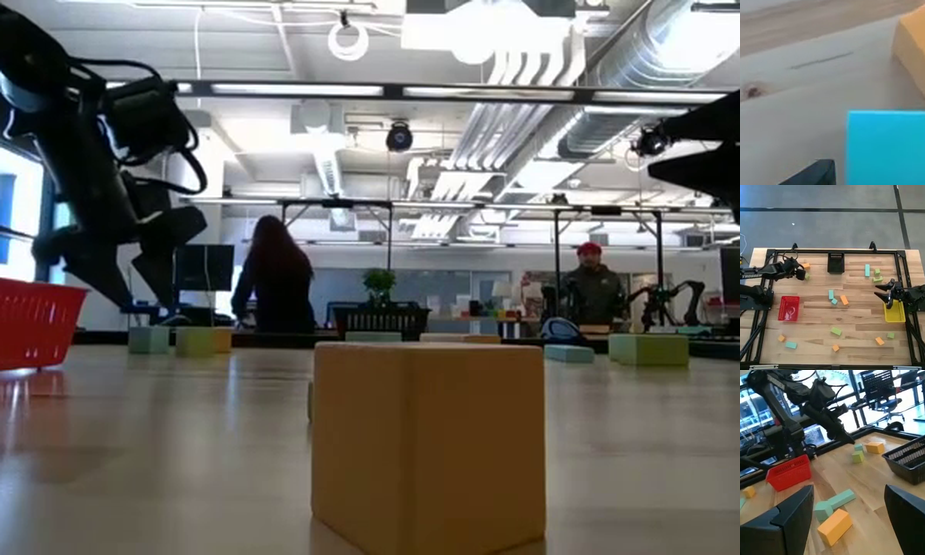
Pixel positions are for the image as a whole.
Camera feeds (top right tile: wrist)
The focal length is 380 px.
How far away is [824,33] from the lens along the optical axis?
0.173 meters

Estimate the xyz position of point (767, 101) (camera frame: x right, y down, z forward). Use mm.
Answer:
(-26, 4, 166)

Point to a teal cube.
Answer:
[890, 151]

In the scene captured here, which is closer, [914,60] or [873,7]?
[914,60]

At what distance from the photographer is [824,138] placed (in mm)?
160

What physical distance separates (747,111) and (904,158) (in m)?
0.072

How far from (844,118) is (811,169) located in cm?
6.4

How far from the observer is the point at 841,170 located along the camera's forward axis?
6.10 inches

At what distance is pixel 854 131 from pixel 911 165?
0.076 feet

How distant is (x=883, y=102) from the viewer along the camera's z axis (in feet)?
0.531

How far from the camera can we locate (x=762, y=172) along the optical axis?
0.518 feet

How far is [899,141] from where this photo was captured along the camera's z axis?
5.11 inches

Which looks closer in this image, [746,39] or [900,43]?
[900,43]

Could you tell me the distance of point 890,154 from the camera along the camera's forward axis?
0.423 ft

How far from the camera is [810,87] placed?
0.166m

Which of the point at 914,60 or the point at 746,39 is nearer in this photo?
the point at 914,60

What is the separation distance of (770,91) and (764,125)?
0.048 ft

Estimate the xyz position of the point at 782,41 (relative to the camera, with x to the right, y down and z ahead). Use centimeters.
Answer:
(-2.1, -2.2, 17.3)
